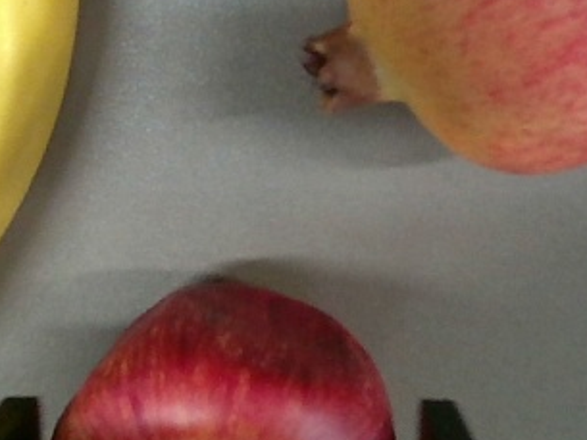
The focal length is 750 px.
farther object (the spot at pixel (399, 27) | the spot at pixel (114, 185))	the spot at pixel (114, 185)
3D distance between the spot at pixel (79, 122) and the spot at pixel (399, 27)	0.093 metres
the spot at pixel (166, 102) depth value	0.179 metres
